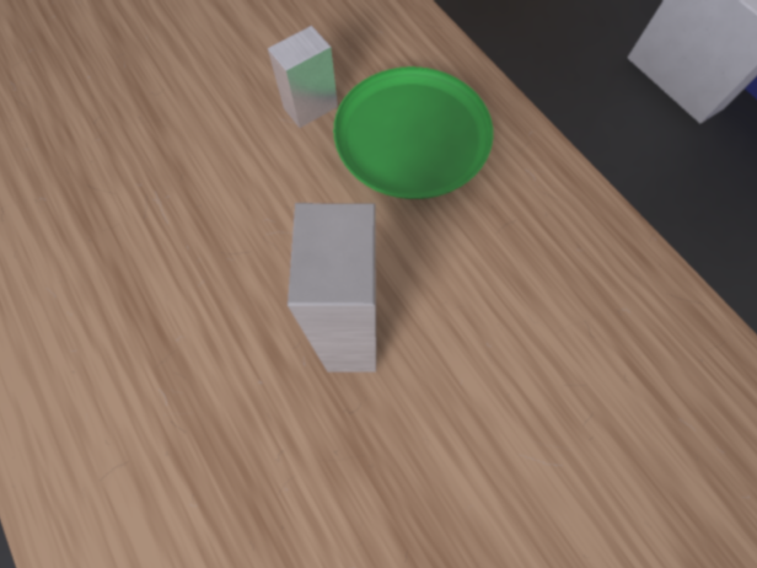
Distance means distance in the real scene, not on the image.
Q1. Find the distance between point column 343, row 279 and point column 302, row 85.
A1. 10 inches.

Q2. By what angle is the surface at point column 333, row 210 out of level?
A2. 1°.

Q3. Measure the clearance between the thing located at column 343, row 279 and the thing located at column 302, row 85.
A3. 7 inches.

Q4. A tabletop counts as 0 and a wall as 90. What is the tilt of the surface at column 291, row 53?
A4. 0°.

